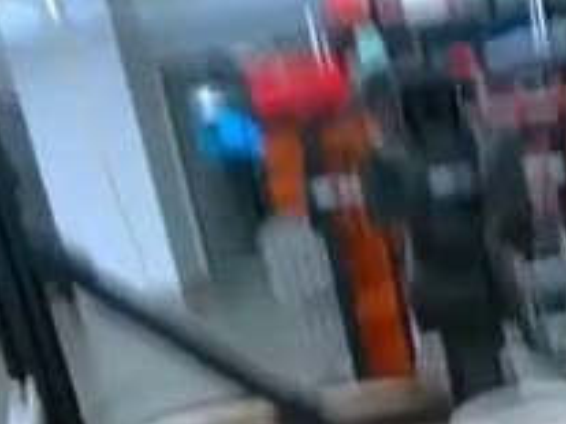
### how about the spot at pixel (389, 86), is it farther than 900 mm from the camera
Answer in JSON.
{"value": false}

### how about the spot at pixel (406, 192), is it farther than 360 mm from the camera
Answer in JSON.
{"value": true}

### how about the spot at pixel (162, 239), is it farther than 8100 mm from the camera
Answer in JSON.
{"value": false}

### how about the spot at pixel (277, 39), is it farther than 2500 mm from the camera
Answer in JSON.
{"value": true}

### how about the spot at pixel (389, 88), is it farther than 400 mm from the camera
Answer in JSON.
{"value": true}

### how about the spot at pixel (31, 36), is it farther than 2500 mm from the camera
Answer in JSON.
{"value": true}

